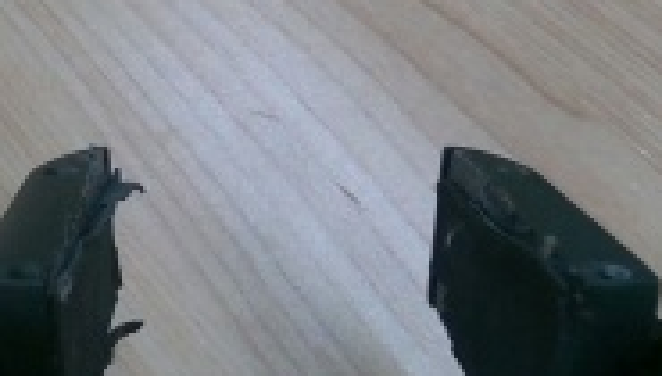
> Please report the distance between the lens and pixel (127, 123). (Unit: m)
0.166 metres.
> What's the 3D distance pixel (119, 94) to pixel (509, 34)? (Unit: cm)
8.7 centimetres.
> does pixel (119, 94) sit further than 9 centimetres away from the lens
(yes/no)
Yes.
